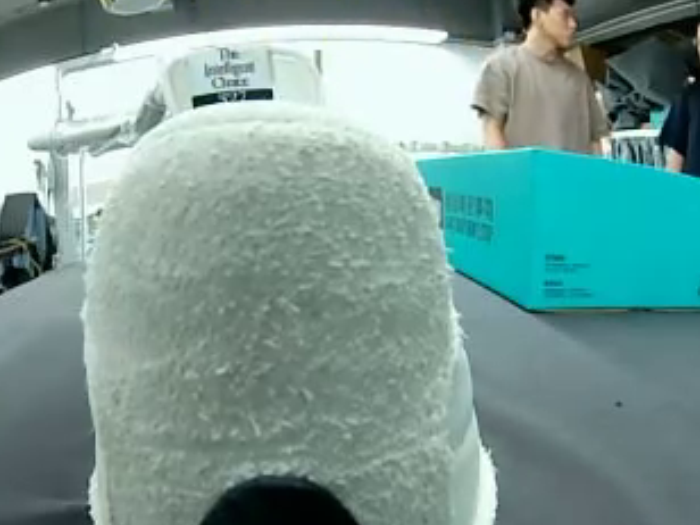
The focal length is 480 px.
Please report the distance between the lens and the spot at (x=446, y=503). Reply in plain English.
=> Looks like 6.5 centimetres.
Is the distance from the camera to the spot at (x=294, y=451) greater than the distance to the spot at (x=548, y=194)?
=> Nope
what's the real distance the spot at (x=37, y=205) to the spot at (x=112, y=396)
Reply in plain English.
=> That's roughly 264.3 centimetres.
